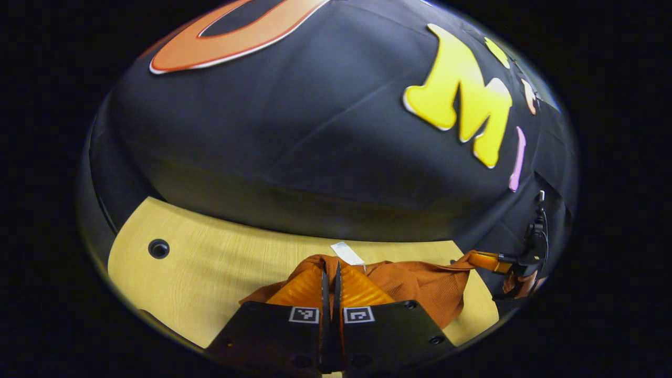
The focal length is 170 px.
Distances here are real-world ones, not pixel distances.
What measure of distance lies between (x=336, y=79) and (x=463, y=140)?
9.81 inches

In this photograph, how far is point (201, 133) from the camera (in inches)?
6.45

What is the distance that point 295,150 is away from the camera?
0.685 feet

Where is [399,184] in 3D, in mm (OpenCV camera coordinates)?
(110, -16, 265)

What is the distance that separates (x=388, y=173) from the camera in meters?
0.248

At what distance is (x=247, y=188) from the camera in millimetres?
235

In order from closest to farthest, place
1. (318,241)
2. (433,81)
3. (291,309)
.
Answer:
(291,309)
(433,81)
(318,241)

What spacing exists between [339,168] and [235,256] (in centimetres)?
29.0

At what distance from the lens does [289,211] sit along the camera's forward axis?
28.2 cm

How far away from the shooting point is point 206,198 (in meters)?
0.245

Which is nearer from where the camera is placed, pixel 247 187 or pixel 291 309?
pixel 291 309

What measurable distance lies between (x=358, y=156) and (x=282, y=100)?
132 mm

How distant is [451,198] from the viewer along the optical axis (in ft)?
1.039

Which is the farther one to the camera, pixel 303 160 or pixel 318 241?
pixel 318 241

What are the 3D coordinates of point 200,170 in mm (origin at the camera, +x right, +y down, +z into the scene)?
(-210, -40, 200)

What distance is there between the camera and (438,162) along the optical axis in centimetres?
24.8

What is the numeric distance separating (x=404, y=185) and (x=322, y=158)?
0.487 ft
